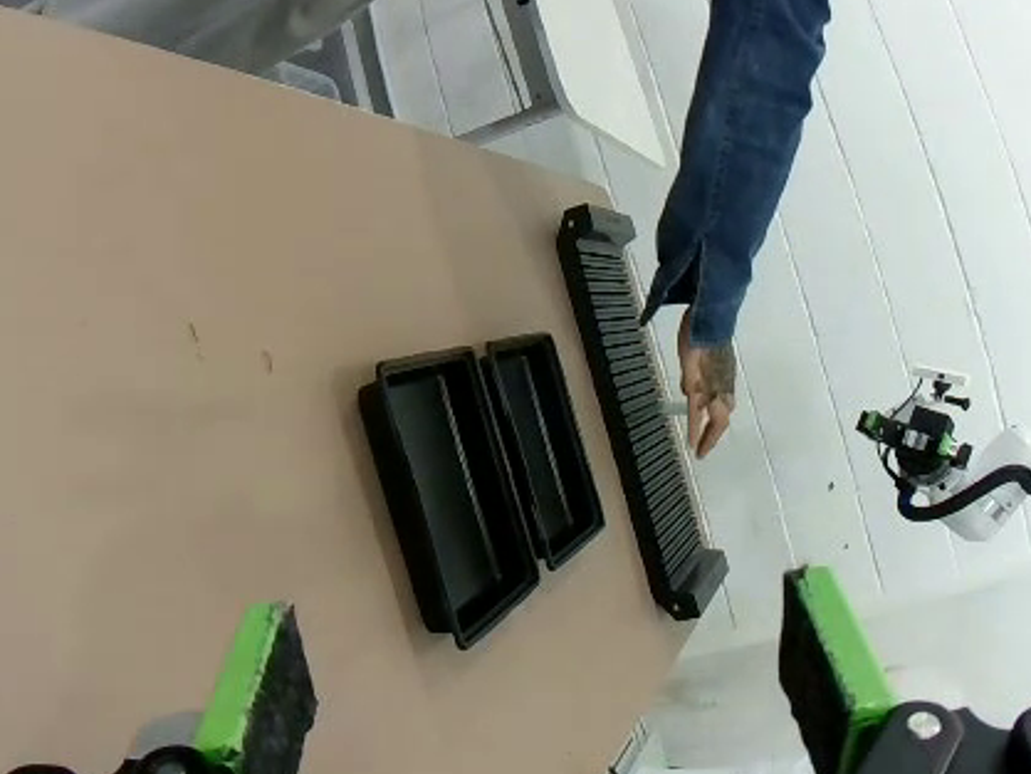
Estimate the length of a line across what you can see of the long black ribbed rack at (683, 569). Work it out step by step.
True size ≈ 47.6 cm
Opposite edges: (586, 207), (699, 614)
Apparent size = √((699 - 586)² + (614 - 207)²) = 422 px
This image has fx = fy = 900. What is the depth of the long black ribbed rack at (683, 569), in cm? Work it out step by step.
Depth = focal length × true size / apparent size = 900 × 47.6 / 422 = 101.5 cm
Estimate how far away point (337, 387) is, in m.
0.544
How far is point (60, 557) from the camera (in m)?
0.322
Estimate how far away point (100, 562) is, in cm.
34.1
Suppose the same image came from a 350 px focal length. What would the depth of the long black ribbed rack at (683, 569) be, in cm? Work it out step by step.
Depth = focal length × true size / apparent size = 350 × 47.6 / 422 = 39.5 cm
